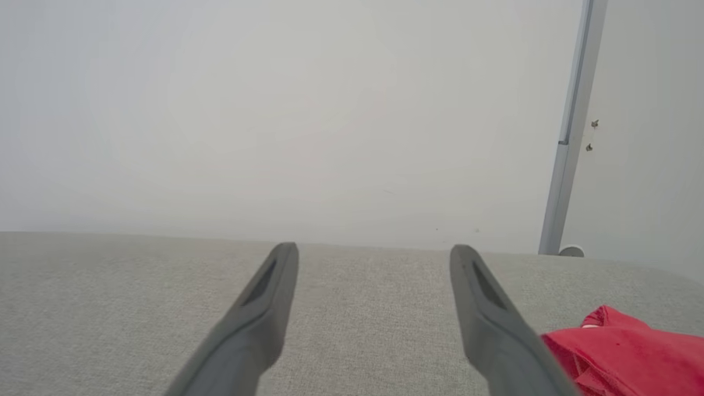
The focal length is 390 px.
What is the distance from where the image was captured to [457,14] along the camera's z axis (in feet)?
1.652

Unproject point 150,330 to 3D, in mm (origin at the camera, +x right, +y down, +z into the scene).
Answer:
(-174, 114, 336)

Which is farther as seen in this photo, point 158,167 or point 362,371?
point 158,167

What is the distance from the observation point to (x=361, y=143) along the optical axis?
59.6 cm

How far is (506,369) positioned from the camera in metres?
0.076

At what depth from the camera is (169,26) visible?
55.4 cm

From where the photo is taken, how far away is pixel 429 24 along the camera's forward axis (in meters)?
0.513

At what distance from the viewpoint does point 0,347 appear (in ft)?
1.071

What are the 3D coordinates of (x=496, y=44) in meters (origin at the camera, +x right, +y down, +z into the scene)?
(0.199, -0.211, 0.514)

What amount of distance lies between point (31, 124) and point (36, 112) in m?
0.025

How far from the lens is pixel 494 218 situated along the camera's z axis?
62.0 cm

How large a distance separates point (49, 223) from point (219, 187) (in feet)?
1.166

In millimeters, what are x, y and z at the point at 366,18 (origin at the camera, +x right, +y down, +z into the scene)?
(21, -247, 520)

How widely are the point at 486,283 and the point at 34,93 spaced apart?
0.786 m

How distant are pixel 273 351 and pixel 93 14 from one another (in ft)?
2.187

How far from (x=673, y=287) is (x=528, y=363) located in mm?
437

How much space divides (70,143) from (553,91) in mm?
775

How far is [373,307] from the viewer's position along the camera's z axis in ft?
1.161

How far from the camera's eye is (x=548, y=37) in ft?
1.645

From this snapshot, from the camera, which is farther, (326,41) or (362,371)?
(326,41)
